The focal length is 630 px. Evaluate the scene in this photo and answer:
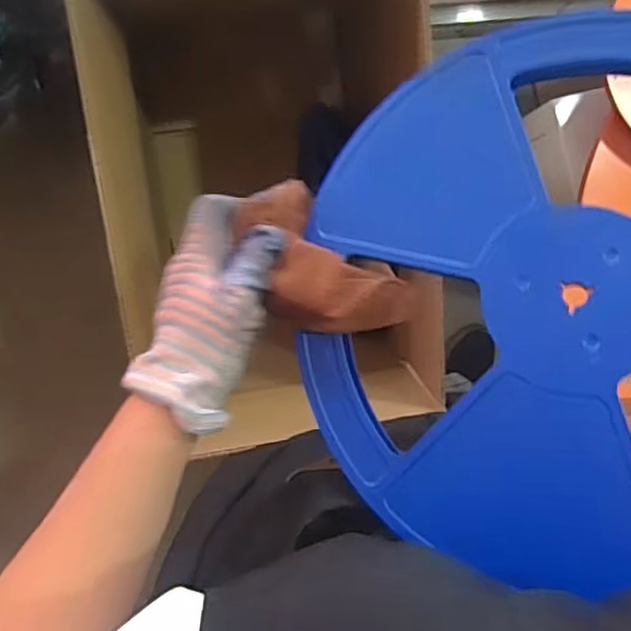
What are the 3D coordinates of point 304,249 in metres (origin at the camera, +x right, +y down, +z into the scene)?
(-0.007, -0.040, 0.370)

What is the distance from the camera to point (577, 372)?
333mm

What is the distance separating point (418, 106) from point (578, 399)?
197mm

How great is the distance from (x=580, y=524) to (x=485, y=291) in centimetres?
12.8

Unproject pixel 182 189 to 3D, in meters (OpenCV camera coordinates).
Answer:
(-0.240, -0.233, 1.138)

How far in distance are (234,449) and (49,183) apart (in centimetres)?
72.9

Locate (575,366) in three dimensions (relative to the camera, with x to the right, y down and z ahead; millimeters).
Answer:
(137, 26, 334)

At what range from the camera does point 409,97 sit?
1.277 feet

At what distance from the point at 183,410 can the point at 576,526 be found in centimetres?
20.9

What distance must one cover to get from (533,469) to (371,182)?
19.2cm

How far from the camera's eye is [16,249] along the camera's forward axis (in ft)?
3.998

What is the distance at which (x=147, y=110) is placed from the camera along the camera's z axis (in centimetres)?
106.8

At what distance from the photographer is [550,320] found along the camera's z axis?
1.120 ft

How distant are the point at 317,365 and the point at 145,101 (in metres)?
0.833

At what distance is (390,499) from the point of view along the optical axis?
14.33 inches

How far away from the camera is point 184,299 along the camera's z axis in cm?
35.7

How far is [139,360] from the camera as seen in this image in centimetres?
36.7

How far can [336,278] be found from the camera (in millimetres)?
352
